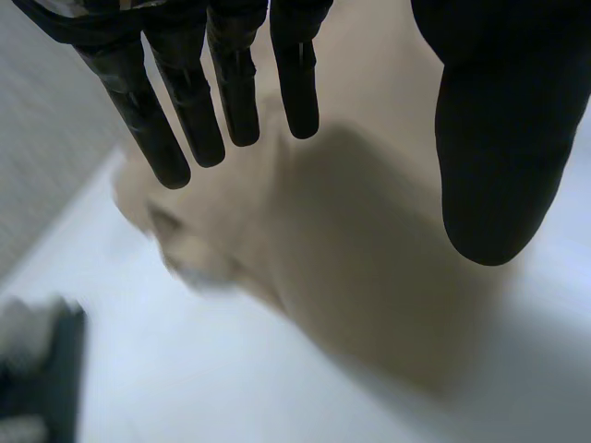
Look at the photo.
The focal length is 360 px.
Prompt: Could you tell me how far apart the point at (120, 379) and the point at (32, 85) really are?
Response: About 575 millimeters apart.

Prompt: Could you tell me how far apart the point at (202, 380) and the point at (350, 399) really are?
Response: About 93 millimeters apart.

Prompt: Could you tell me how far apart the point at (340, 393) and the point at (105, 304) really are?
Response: About 257 millimeters apart.

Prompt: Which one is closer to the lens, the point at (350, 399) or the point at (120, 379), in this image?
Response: The point at (350, 399), it seems.

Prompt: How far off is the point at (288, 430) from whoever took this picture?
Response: The camera is 180 millimeters from the point at (288, 430).

